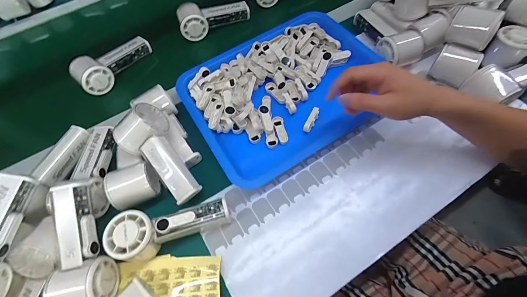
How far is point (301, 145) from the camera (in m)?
0.438
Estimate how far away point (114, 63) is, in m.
0.493
